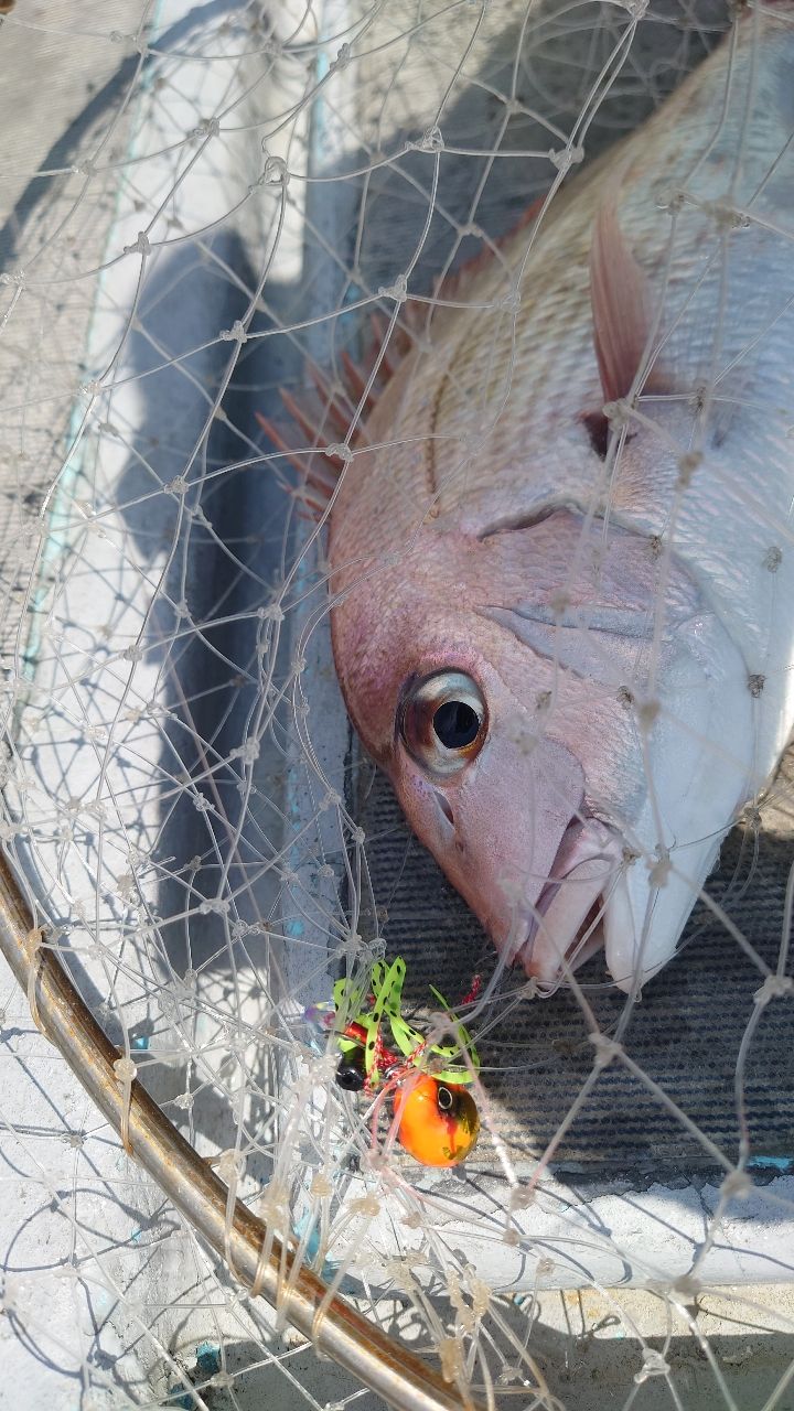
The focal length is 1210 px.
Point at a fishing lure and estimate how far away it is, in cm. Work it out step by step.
Location: (407, 1066)
Endpoints: (347, 979), (465, 1158)
Apparent size = √((465 - 347)² + (1158 - 979)²) = 214 px
Physical size ≈ 6.2 cm
Depth = focal length × physical size / apparent size = 1210 × 6.2 / 214 = 35.1 cm
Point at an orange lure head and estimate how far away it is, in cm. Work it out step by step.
Location: (436, 1120)
Endpoints: (410, 1079), (462, 1160)
Apparent size = √((462 - 410)² + (1160 - 1079)²) = 96 px
Physical size ≈ 2.7 cm
Depth = focal length × physical size / apparent size = 1210 × 2.7 / 96 = 34.0 cm
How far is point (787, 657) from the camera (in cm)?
34.8
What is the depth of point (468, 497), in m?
0.364
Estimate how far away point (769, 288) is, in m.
0.363
